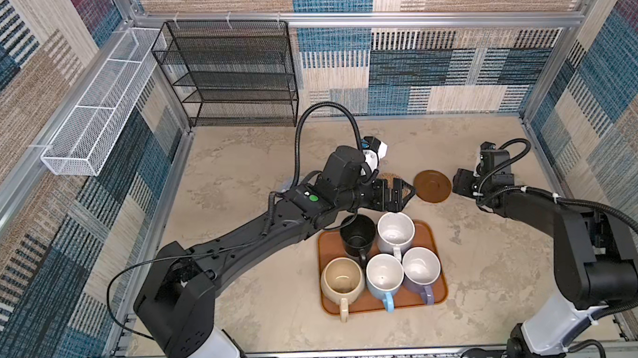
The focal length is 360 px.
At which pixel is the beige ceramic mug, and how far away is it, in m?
(343, 279), 0.866 m
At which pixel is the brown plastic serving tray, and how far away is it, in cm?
(365, 268), 78.8 cm
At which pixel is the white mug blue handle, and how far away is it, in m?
(385, 272), 0.833 m
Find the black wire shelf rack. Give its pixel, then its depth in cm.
(224, 73), 111.5 cm
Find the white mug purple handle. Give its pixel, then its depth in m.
(421, 266), 0.866 m
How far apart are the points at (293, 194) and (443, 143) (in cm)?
69.7
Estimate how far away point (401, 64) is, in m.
1.115
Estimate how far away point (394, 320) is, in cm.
82.3
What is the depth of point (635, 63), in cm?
80.1
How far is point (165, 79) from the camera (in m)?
1.093
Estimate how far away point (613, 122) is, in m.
0.876
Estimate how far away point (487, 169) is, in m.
0.797
